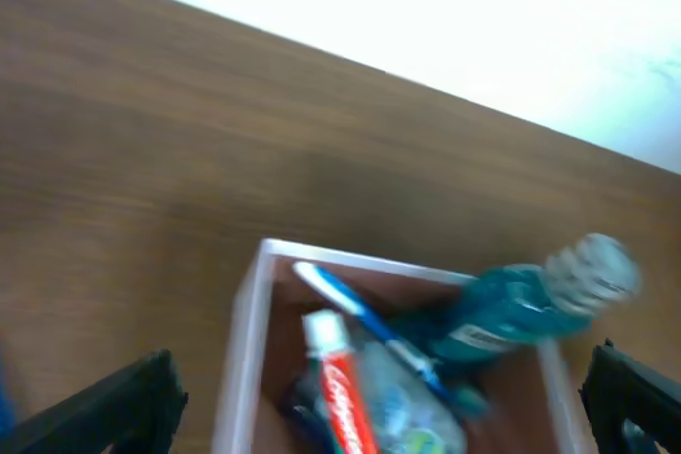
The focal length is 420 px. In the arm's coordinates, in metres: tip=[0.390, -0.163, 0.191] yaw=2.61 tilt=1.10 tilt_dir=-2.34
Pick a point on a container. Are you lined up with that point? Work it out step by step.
Container: at (530, 426)
Going straight down, the gripper lands at: (240, 450)
Gap right in the picture: about 0.174 m
Gap up in the picture: about 0.019 m
Picture right, in the arm's axes = (cos(yaw), sin(yaw)) = (cos(2.61), sin(2.61)) = (-0.862, 0.507)
Picture up, in the arm's axes = (-sin(yaw), cos(yaw)) = (-0.507, -0.862)
Move = gap right * picture right + gap up * picture up = 0.174 * (-0.862, 0.507) + 0.019 * (-0.507, -0.862) = (-0.160, 0.072) m
Target = tip + move = (0.390, -0.163) + (-0.160, 0.072) = (0.230, -0.091) m
Distance to move = sqrt((-0.160)^2 + 0.072^2) = 0.175 m
Lined up (within 0.02 m)? 0.175 >= 0.02, so no
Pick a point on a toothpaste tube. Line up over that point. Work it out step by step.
Toothpaste tube: at (326, 333)
Going straight down, the gripper lands at: (240, 450)
Gap right in the picture: about 0.019 m
Gap up in the picture: about 0.047 m
Picture right, in the arm's axes = (cos(yaw), sin(yaw)) = (cos(2.61), sin(2.61)) = (-0.862, 0.507)
Picture up, in the arm's axes = (-sin(yaw), cos(yaw)) = (-0.507, -0.862)
Move = gap right * picture right + gap up * picture up = 0.019 * (-0.862, 0.507) + 0.047 * (-0.507, -0.862) = (-0.040, -0.031) m
Target = tip + move = (0.390, -0.163) + (-0.040, -0.031) = (0.350, -0.194) m
Distance to move = sqrt((-0.040)^2 + (-0.031)^2) = 0.051 m
Lined up already (within 0.02 m)? 0.051 >= 0.02, so no
